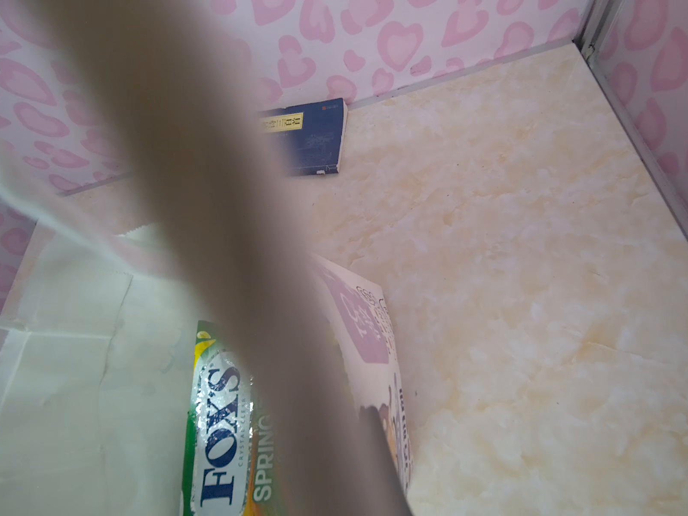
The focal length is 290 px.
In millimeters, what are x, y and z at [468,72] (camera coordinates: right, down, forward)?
(212, -296, 482)

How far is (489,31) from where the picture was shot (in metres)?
0.451

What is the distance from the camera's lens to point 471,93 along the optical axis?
17.94 inches

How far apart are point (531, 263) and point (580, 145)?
176 millimetres

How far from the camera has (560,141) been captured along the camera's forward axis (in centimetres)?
38.2

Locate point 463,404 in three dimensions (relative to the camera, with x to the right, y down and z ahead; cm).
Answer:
(13.2, 15.0, 30.9)

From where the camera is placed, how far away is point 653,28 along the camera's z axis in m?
0.360

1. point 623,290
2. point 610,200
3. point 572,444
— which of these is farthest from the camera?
point 610,200

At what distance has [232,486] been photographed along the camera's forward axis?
18.1 centimetres

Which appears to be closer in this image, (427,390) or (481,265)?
(427,390)

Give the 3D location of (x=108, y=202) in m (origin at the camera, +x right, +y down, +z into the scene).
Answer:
(-0.492, -0.110, 0.633)

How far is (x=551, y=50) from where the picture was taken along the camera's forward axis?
0.438 metres

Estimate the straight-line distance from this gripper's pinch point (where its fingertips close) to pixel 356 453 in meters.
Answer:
0.035

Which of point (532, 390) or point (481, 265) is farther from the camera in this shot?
point (481, 265)

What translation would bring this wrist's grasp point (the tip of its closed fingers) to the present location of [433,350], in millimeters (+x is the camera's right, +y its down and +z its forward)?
(104, 52, 244)

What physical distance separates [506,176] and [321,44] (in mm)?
343

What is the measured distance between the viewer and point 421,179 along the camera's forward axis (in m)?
0.427

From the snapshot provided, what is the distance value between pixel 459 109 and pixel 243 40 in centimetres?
35.3

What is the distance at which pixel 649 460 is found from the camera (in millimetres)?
249

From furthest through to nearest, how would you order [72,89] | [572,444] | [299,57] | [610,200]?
[72,89] → [299,57] → [610,200] → [572,444]

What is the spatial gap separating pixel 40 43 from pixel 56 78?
55 mm

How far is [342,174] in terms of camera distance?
0.474 metres

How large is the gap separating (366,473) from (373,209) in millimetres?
354

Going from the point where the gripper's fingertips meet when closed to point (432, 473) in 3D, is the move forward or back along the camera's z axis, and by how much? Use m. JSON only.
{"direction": "forward", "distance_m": 0.202}

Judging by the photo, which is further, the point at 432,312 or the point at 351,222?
the point at 351,222

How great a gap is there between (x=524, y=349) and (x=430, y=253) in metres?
0.150

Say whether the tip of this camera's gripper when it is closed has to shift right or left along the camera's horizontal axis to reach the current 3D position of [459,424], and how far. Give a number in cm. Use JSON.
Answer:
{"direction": "right", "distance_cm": 12.1}
